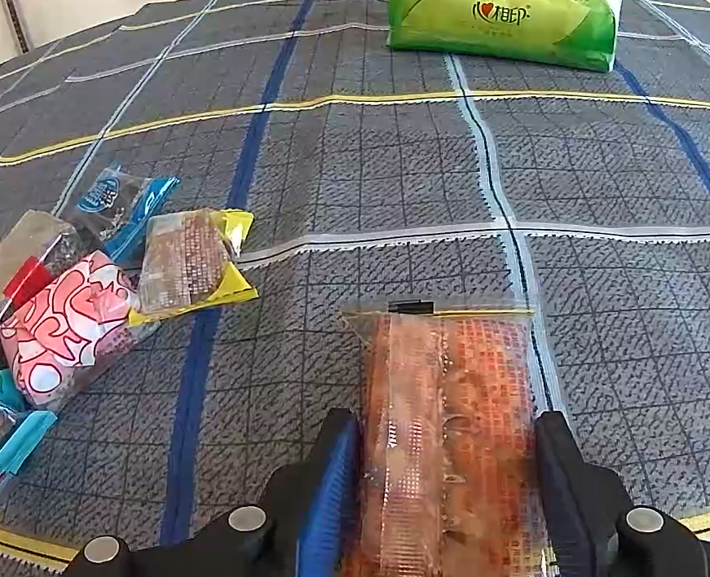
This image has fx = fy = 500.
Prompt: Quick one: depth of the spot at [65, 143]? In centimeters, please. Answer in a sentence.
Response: In camera coordinates, the spot at [65, 143] has a depth of 26.9 cm.

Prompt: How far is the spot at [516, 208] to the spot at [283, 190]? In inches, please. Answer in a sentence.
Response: The real-world distance between the spot at [516, 208] and the spot at [283, 190] is approximately 3.7 in.

